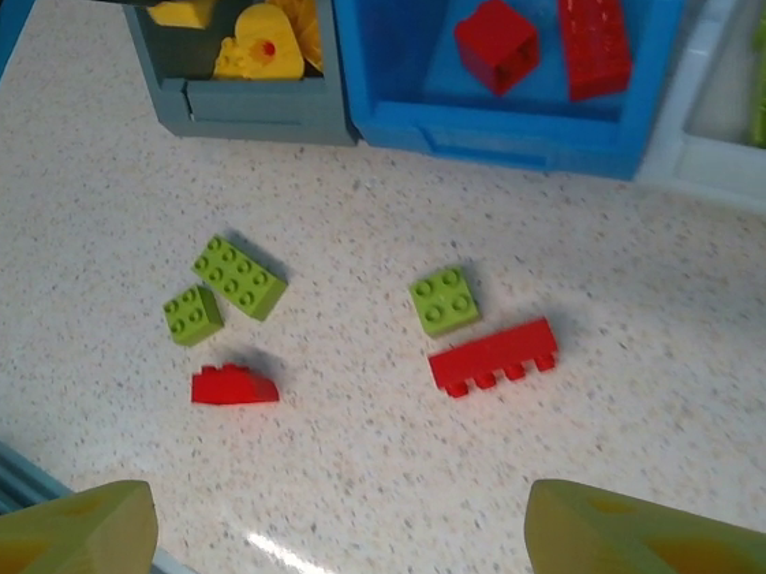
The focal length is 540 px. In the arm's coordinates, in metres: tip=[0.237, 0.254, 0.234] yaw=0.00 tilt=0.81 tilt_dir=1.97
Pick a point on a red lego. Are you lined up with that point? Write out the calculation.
Red lego: at (530, 342)
Spot straight below the gripper: (492, 473)
Offset right in the picture ≈ 0.027 m
Offset up in the picture ≈ 0.065 m
Picture right, in the arm's axes = (cos(yaw), sin(yaw)) = (cos(0.00), sin(0.00)) = (1.000, 0.000)
Picture up, in the arm's axes = (-sin(yaw), cos(yaw)) = (0.000, 1.000)
Move = offset right × picture right + offset up × picture up = 0.027 × (1.000, 0.000) + 0.065 × (0.000, 1.000) = (0.027, 0.065) m
Goal = tip + move = (0.237, 0.254) + (0.027, 0.065) = (0.264, 0.319) m
Length of the move = √(0.027² + 0.065²) = 0.070 m
Lined up (within 0.02 m)? 0.070 ≥ 0.02, so no
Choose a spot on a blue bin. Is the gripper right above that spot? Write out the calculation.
Blue bin: at (413, 69)
Spot straight below the gripper: (492, 473)
Offset right in the picture ≈ -0.024 m
Offset up in the picture ≈ 0.245 m
Picture right, in the arm's axes = (cos(yaw), sin(yaw)) = (cos(0.00), sin(0.00)) = (1.000, 0.000)
Picture up, in the arm's axes = (-sin(yaw), cos(yaw)) = (0.000, 1.000)
Move = offset right × picture right + offset up × picture up = -0.024 × (1.000, 0.000) + 0.245 × (0.000, 1.000) = (-0.024, 0.245) m
Goal = tip + move = (0.237, 0.254) + (-0.024, 0.245) = (0.213, 0.499) m
Length of the move = √((-0.024)² + 0.245²) = 0.246 m
Lined up (within 0.02 m)? 0.246 ≥ 0.02, so no
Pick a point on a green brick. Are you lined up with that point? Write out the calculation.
Green brick: at (224, 267)
Spot straight below the gripper: (492, 473)
Offset right in the picture ≈ -0.164 m
Offset up in the picture ≈ 0.136 m
Picture right, in the arm's axes = (cos(yaw), sin(yaw)) = (cos(0.00), sin(0.00)) = (1.000, 0.000)
Picture up, in the arm's axes = (-sin(yaw), cos(yaw)) = (0.000, 1.000)
Move = offset right × picture right + offset up × picture up = -0.164 × (1.000, 0.000) + 0.136 × (0.000, 1.000) = (-0.164, 0.136) m
Goal = tip + move = (0.237, 0.254) + (-0.164, 0.136) = (0.073, 0.390) m
Length of the move = √((-0.164)² + 0.136²) = 0.213 m
Lined up (within 0.02 m)? 0.213 ≥ 0.02, so no
